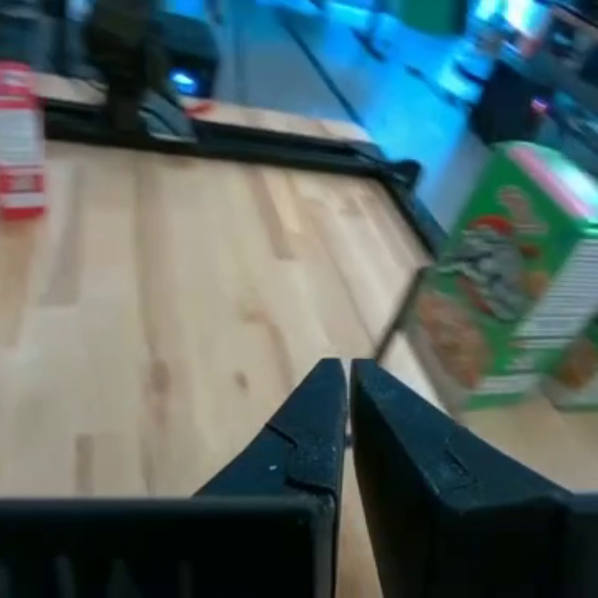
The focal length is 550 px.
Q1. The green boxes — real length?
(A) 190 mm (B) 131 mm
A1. (B)

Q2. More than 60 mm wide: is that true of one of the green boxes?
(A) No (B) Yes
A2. (B)

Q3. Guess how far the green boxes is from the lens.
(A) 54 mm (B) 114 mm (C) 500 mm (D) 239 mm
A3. (D)

